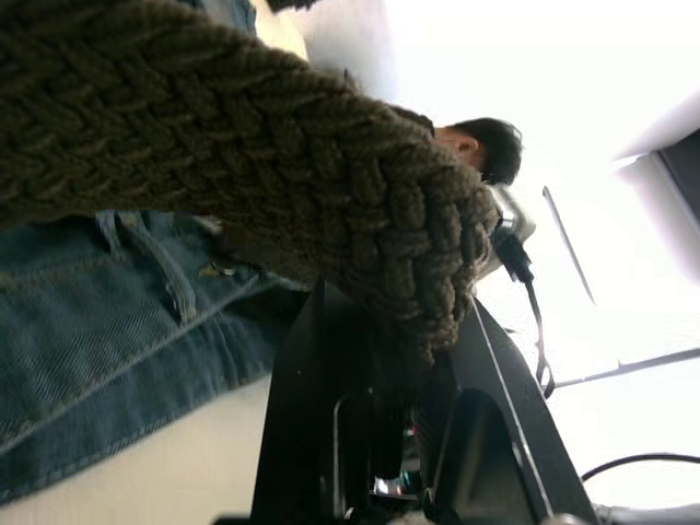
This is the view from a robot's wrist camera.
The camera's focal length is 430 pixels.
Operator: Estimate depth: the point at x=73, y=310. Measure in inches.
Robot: That's 6 in.
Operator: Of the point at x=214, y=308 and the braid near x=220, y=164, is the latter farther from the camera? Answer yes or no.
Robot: no
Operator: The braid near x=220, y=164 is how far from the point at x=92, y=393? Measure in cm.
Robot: About 14 cm apart.
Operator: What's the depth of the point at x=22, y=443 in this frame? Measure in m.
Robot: Maybe 0.14 m.
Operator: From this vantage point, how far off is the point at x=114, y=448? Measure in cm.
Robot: Roughly 17 cm from the viewpoint.
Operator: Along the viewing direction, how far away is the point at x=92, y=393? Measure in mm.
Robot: It's roughly 163 mm from the lens.
